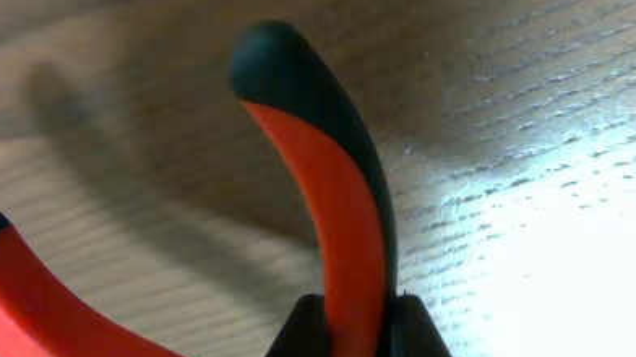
- Need the camera-distance difference: point x=218, y=213 minus point x=396, y=70. (in m)
= 0.020
- Need the camera-distance difference: point x=232, y=192 minus point x=385, y=0. (in m)
= 0.022
- From the viewpoint of this shot, is point x=549, y=159 under 0.065 metres away? True or false?
= false
- Along the viewing direction, how far away is point x=472, y=338, in m?
= 0.118
- Roughly how far is point x=232, y=192 from point x=549, y=159 in the actual scene, in m?
= 0.065
